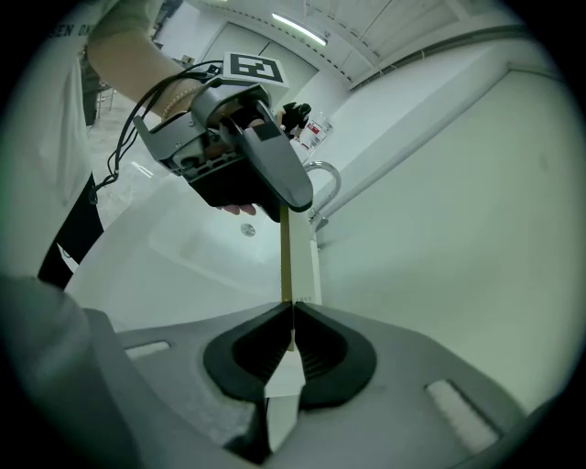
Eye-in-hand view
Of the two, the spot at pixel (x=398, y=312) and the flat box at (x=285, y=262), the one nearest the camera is the flat box at (x=285, y=262).
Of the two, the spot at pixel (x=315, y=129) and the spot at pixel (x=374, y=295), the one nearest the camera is the spot at pixel (x=374, y=295).
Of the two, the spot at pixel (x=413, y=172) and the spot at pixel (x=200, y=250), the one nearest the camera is the spot at pixel (x=200, y=250).
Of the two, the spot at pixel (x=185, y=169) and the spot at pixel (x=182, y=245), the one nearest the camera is the spot at pixel (x=185, y=169).
